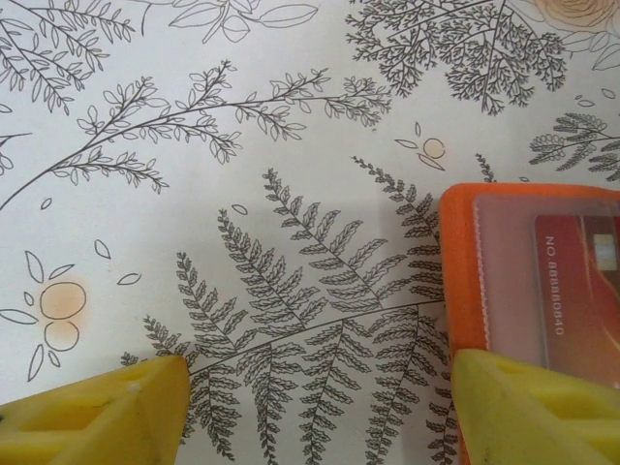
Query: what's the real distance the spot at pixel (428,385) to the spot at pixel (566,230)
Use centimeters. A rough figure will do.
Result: 6
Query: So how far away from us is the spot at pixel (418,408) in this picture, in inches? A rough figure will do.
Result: 5
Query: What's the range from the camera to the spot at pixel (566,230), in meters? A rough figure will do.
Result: 0.10
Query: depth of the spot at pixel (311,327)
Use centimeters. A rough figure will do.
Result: 12
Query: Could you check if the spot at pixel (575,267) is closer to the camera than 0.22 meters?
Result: yep
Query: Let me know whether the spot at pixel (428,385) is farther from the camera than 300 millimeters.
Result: nope
